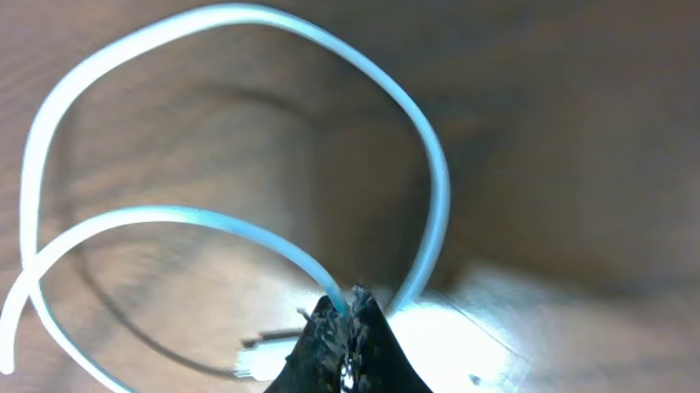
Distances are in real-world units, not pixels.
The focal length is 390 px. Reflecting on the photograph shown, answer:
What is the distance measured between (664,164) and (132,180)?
5.28 inches

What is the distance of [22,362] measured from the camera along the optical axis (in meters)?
0.140

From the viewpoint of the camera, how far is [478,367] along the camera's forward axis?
0.107 metres

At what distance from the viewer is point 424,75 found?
0.297ft

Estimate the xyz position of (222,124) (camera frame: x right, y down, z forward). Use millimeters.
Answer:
(-34, -19, 102)

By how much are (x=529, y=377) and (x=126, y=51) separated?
0.454 feet

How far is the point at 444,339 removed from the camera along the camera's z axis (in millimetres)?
106

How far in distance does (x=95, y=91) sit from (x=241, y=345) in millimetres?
86

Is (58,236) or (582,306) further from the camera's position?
(58,236)

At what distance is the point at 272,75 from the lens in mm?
97

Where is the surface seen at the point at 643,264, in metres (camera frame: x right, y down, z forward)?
(0.068, 0.016, 0.092)

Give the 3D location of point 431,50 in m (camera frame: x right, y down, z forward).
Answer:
(0.018, -0.033, 0.089)

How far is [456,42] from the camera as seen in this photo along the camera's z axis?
0.287 feet

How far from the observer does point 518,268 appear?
3.85 inches

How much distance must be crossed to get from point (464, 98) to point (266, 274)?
7.0cm

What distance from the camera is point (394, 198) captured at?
0.099 metres

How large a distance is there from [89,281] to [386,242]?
9.8cm

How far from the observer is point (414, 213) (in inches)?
3.91

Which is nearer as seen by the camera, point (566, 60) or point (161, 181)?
point (566, 60)

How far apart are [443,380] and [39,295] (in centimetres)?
13.6

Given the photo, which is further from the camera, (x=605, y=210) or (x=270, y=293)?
(x=270, y=293)
